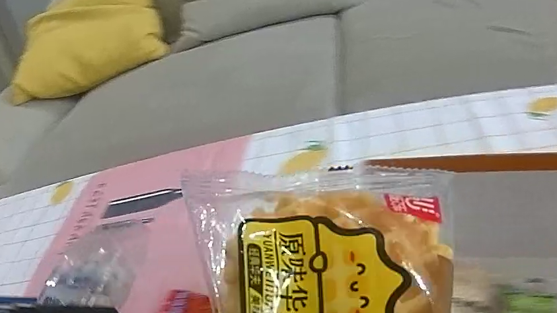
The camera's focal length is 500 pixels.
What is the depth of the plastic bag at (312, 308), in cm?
13.6
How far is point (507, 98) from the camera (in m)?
0.66
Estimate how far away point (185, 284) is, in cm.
50.9
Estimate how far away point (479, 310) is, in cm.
37.0
